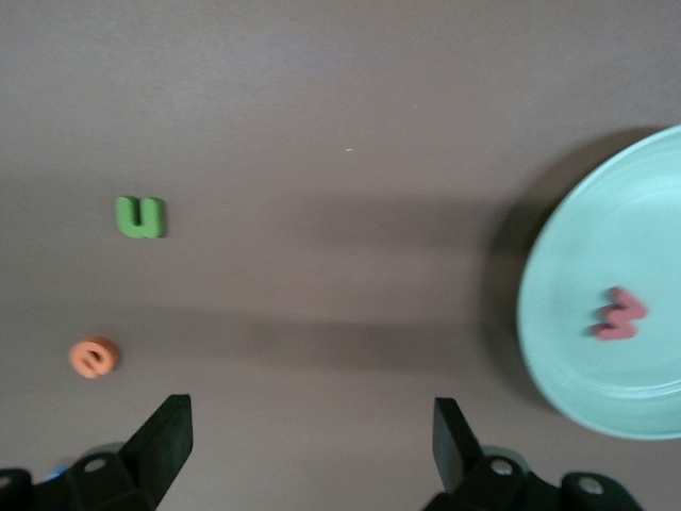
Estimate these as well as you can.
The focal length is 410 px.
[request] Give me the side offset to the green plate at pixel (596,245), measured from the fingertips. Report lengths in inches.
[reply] 6.6 inches right or so.
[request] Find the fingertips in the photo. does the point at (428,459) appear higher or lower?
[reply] In the photo, the point at (428,459) appears lower than the fingertips.
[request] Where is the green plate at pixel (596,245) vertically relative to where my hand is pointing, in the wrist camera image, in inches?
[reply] Estimate: 2.2 inches up.
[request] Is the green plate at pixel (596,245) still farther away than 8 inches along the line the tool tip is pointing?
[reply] No.
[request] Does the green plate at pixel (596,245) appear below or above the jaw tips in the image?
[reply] The green plate at pixel (596,245) appears above the jaw tips in the image.
